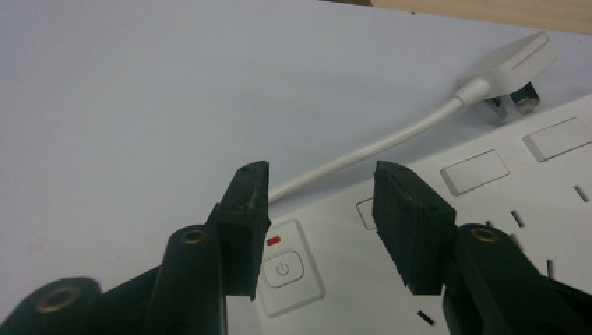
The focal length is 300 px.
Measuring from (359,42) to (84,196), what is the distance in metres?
0.209

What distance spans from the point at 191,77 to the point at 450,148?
0.565 feet

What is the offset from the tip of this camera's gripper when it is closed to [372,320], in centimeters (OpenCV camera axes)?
(2.4, 6.0, 1.9)

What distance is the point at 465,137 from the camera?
175 millimetres

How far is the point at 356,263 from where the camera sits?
0.455ft

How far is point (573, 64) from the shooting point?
0.586 feet

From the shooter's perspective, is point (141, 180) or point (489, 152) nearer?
point (489, 152)

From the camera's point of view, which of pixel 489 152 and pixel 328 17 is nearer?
pixel 489 152

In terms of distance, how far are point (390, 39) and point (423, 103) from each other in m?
0.052

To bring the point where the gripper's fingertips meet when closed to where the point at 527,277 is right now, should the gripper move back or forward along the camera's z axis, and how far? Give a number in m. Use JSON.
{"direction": "back", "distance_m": 0.055}

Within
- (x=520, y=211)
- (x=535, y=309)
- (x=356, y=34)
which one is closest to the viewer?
(x=535, y=309)

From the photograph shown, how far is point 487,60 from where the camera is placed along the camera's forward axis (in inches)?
6.60

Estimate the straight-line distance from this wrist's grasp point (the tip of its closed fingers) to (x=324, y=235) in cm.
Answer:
4.1

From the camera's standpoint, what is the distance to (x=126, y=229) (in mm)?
185

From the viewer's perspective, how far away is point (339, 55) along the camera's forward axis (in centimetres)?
20.5

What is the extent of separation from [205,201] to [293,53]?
11.6 centimetres

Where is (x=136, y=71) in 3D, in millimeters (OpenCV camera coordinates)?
(-118, -70, 223)

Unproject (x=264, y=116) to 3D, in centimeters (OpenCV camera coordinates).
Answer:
(-2.0, -3.3, 19.8)

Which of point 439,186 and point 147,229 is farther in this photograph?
point 147,229

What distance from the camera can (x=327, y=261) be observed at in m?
0.140

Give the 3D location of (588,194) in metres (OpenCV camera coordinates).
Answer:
(0.131, 0.012, 0.135)

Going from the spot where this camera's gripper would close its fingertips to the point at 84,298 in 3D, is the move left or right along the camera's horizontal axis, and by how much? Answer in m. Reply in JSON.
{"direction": "left", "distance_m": 0.048}

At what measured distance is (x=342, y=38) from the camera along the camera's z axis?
0.208m

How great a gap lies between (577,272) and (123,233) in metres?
0.231

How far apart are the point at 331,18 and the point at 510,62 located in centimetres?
11.8

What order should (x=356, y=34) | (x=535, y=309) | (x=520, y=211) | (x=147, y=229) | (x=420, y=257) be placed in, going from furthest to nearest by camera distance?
(x=356, y=34)
(x=147, y=229)
(x=520, y=211)
(x=420, y=257)
(x=535, y=309)

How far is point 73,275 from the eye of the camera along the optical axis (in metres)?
0.180
